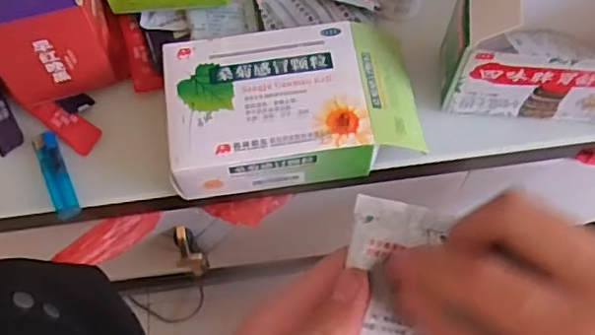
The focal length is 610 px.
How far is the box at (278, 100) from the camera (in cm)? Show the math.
Edge pixels: (167, 124), (412, 90)
Real span ≈ 19.7 cm
Span in the image = sqrt((412 - 167)^2 + (124 - 90)^2) = 247 px
Depth = focal length * real span / span in the image = 610 * 19.7 / 247 = 48.7 cm
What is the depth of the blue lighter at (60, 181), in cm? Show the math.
Edge pixels: (40, 133), (70, 218)
Real span ≈ 7.5 cm
Span in the image = sqrt((70 - 40)^2 + (218 - 133)^2) = 90 px
Depth = focal length * real span / span in the image = 610 * 7.5 / 90 = 50.8 cm
